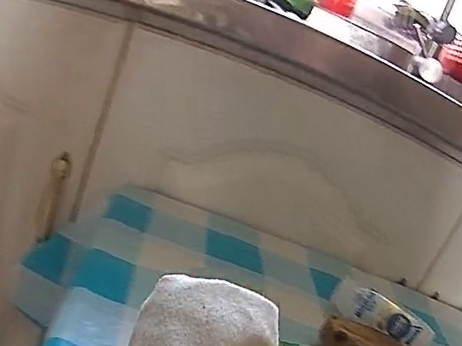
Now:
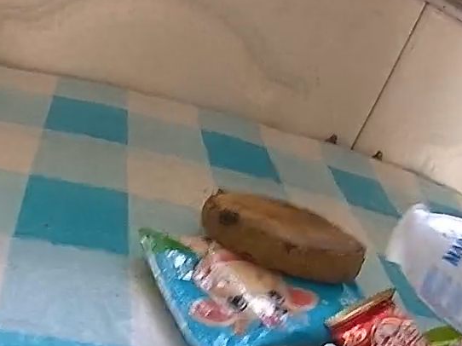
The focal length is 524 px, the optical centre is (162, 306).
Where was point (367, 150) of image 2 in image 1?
[427, 291]
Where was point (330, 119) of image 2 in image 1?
[402, 266]
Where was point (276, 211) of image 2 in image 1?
[369, 335]
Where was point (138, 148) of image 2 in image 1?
[270, 278]
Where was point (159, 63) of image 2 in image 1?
[281, 211]
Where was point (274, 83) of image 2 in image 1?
[363, 235]
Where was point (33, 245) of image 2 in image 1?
hidden
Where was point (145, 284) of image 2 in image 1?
out of view
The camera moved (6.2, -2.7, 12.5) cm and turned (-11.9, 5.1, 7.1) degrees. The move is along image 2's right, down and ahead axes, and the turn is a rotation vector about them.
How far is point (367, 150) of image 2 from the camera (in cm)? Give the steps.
In image 1: (427, 291)
Lens distortion: too large to triangulate
Estimated depth ≈ 45.4 cm
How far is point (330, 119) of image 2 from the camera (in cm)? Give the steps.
In image 1: (402, 266)
Lens distortion: too large to triangulate
Estimated depth ≈ 43.0 cm
